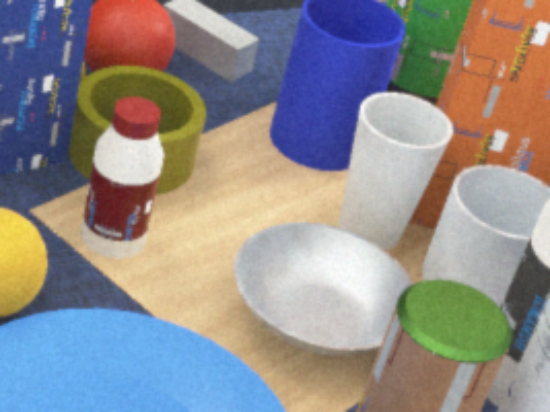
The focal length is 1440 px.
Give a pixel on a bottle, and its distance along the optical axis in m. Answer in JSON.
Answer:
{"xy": [124, 180], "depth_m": 0.932}

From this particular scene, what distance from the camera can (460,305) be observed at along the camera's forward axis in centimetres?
81.9

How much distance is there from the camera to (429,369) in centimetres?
79.7

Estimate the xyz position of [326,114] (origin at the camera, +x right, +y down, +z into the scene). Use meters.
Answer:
(0.038, -0.068, 1.075)

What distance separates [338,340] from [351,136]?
0.652 feet

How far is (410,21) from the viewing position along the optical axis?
1118 millimetres

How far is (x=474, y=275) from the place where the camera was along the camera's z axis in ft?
3.236

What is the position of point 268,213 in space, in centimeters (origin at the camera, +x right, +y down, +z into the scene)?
(-0.5, 0.5, 104.9)

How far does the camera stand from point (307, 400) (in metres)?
0.907

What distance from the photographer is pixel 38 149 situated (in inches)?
40.17

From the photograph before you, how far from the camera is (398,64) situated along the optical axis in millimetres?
1141

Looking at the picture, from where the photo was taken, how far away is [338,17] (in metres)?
1.109
